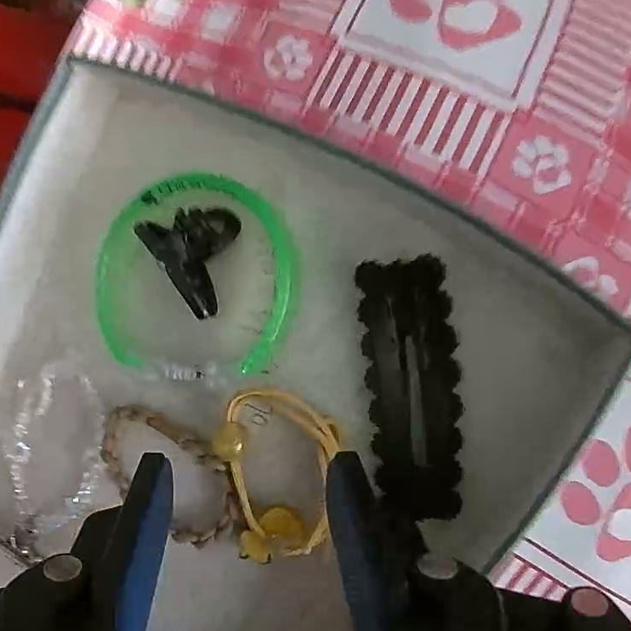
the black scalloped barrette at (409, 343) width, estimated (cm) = 2.6
